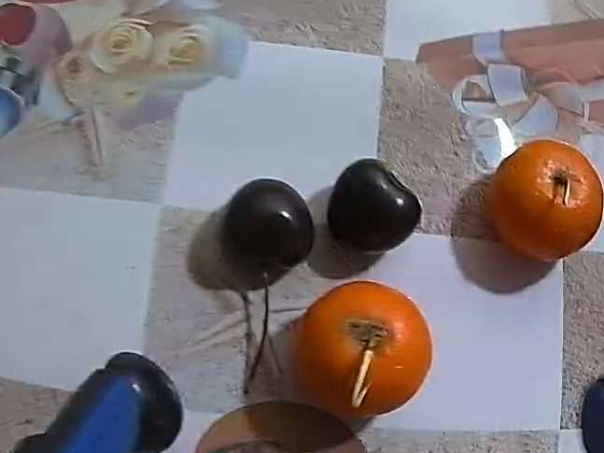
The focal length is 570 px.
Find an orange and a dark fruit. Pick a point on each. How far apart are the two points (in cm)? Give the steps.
Orange: pixel (542, 188), depth ≈ 16.0 cm
Dark fruit: pixel (372, 208), depth ≈ 16.2 cm
Offset across the image ≈ 5.0 cm
Depth offset = 16.2 - 16.0 = 0.2 cm
Straight-line distance = √(offset across the image² + depth offset²) = √(5.0² + 0.2²) = 5.0 cm
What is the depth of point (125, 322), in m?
0.16
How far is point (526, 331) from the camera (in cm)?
17.7
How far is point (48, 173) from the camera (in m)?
0.17
